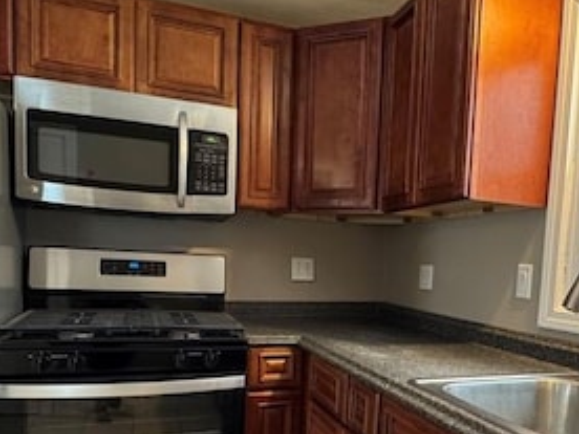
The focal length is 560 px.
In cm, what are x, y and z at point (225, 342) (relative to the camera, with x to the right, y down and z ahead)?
(-21, 45, 195)

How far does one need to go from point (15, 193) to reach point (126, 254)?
1.52ft

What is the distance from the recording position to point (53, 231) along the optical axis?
2497 millimetres

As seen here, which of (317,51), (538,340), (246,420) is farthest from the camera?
(317,51)

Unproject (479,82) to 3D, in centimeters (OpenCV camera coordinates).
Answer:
(57, -38, 169)

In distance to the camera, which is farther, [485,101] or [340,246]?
[340,246]

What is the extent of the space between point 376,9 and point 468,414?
80.7 inches

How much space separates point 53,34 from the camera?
2.27 meters

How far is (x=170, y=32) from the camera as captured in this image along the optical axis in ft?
7.78

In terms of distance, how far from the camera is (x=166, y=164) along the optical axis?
7.39 ft

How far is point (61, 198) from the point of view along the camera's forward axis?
2143mm

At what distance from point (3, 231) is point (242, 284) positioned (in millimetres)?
1006

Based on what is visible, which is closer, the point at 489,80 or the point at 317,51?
the point at 489,80

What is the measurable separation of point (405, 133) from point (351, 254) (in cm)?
90

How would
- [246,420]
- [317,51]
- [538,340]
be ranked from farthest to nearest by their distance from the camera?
[317,51] → [246,420] → [538,340]

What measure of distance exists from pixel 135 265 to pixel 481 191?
1.46 meters

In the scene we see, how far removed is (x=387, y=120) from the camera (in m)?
2.22

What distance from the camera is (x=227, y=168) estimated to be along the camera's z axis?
2.30m

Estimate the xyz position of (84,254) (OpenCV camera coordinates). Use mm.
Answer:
(-796, 177, 2390)

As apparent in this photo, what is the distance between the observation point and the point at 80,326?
1908 mm

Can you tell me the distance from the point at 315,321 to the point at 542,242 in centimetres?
120

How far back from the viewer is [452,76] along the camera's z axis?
5.88ft

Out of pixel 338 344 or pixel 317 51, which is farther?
pixel 317 51
